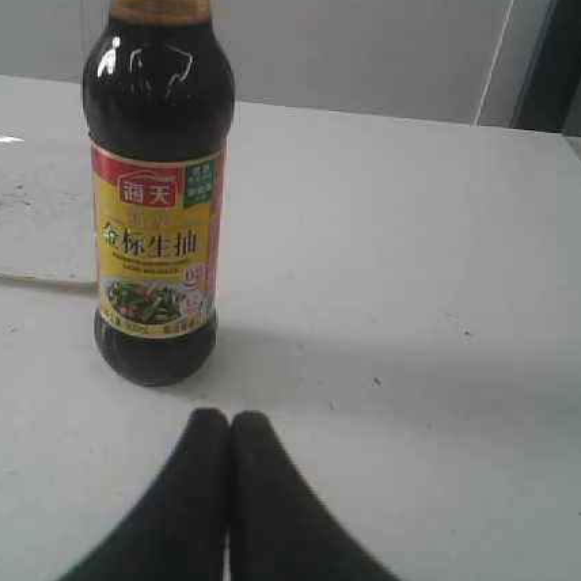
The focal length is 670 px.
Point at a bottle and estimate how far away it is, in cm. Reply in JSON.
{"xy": [156, 78], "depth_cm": 25.0}
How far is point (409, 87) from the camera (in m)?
1.090
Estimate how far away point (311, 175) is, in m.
0.572
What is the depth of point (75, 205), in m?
0.503
